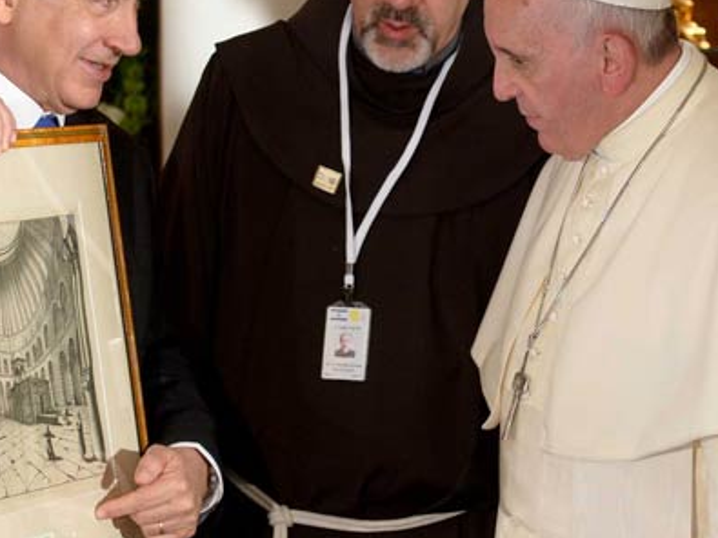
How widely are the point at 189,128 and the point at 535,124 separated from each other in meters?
1.16

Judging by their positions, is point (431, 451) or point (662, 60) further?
point (431, 451)

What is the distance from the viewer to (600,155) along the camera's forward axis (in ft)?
7.77

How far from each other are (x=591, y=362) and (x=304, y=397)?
1024mm

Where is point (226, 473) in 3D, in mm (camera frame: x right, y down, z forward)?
(-249, 383, 3264)

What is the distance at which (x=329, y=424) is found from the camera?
3.14 m

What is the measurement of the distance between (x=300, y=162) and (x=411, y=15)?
36 cm

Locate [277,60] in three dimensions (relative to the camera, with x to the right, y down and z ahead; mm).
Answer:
(-157, -401, 3346)

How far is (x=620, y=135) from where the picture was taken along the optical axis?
2306mm

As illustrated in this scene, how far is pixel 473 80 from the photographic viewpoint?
3.21 meters

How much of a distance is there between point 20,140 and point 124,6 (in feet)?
0.89

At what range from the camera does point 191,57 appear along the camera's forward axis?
4.59m

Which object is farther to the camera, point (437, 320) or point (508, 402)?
point (437, 320)

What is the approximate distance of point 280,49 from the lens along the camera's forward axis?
336 cm

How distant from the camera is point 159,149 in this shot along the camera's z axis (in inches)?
184

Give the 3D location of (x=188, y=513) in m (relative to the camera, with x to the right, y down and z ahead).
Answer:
(-0.24, 0.35, 2.48)

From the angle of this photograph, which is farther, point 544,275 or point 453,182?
point 453,182

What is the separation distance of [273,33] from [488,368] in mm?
1017

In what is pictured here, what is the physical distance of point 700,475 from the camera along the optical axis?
2.19 metres

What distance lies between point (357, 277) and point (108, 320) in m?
0.79

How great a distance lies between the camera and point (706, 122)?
2191mm
